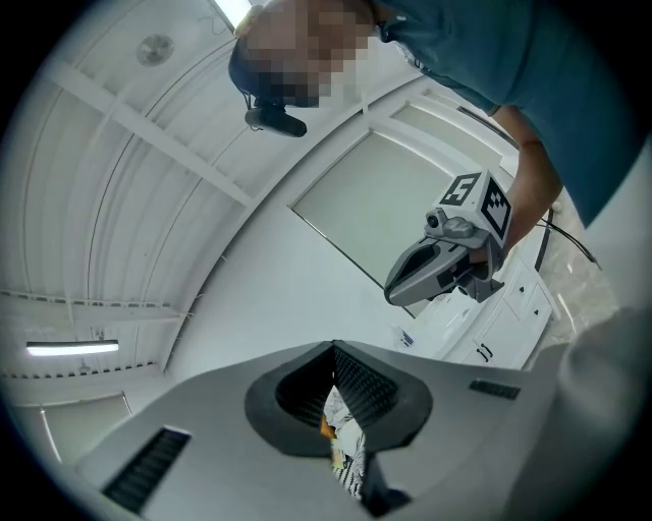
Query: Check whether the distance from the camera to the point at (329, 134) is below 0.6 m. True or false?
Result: False.
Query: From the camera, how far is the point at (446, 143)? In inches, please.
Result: 45.5 in.
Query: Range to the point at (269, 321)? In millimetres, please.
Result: 1290 mm.
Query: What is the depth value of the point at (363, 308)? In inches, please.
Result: 43.4 in.
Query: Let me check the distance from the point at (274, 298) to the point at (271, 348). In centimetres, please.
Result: 46.8 cm.
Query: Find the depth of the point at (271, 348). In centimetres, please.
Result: 124.6 cm.
